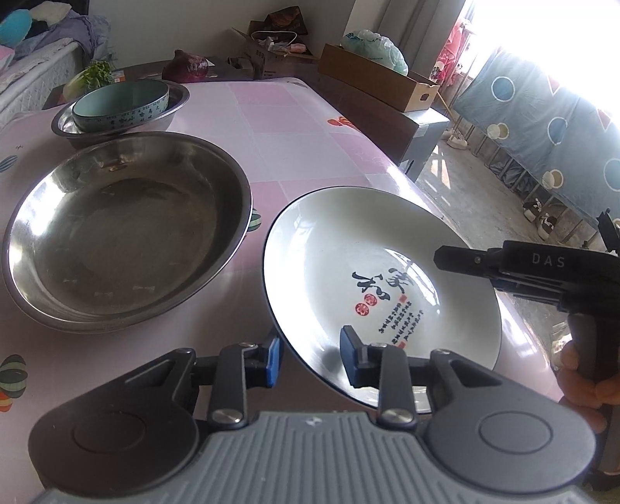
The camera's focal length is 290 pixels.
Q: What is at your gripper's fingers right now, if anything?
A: The dark rim of a white basin with red and black writing is at my gripper's fingers.
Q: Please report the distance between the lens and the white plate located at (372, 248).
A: Approx. 21 cm.
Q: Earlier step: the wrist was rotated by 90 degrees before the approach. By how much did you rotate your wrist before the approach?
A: 90 degrees
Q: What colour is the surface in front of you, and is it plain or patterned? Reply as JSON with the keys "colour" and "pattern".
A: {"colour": "pink", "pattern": "patterned"}
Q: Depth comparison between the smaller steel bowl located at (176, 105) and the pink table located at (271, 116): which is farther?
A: The pink table.
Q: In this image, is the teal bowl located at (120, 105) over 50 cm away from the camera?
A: No.
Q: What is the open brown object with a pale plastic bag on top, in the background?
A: A cardboard box
